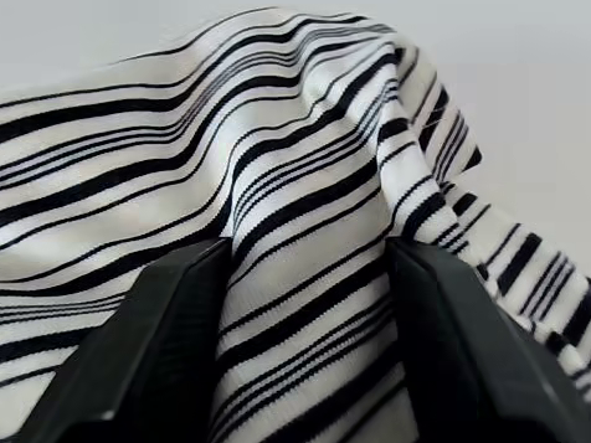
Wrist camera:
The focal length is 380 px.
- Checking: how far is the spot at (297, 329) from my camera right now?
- About 0.079 meters from the camera.
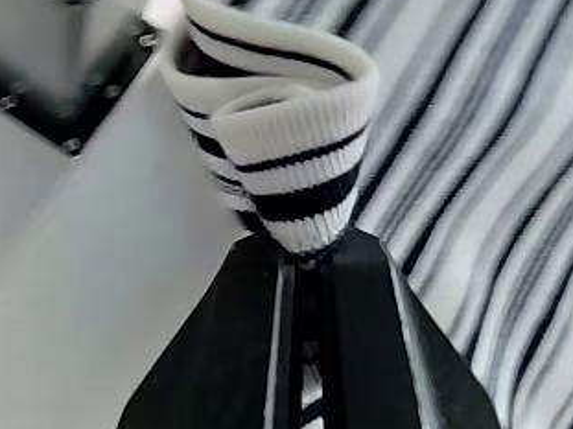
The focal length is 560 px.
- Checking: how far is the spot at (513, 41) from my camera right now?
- About 0.126 meters from the camera.
